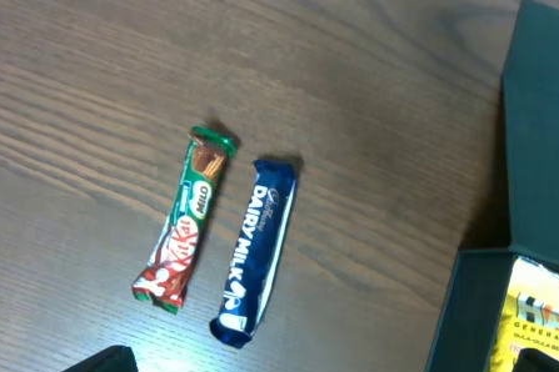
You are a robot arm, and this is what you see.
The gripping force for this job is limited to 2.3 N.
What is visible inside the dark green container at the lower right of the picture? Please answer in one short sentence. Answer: It is an item with yellow printed packaging.
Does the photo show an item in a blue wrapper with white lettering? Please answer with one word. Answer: Yes
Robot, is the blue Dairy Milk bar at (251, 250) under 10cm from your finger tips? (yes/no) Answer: No
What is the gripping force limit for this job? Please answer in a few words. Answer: 2.3 N
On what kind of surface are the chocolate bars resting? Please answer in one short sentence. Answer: They are resting on a brown surface with a wood grain pattern.
